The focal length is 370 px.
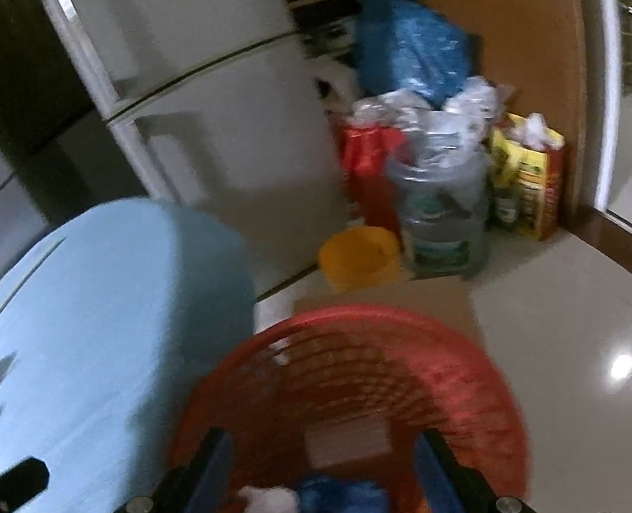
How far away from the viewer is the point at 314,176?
1045 mm

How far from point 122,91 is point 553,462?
1.229 m

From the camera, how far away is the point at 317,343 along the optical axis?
29.3 centimetres

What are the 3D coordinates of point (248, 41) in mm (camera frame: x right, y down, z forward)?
(-161, -538, 778)

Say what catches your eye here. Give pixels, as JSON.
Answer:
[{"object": "red plastic mesh basket", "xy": [462, 382]}]

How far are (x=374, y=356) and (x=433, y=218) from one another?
2.144ft

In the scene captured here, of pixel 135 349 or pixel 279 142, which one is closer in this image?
pixel 135 349

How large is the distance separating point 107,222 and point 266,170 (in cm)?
52.5

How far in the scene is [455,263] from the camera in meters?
0.935

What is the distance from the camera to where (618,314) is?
74.7cm

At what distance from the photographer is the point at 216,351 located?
29.0 centimetres

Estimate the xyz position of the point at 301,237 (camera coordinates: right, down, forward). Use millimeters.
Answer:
(-43, -58, 1110)

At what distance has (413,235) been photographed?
3.109ft

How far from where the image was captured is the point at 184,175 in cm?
85.5

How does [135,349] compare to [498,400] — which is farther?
[135,349]

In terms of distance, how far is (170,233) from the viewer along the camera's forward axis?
0.374 metres

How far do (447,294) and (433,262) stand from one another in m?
0.544

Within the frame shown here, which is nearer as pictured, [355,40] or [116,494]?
[116,494]
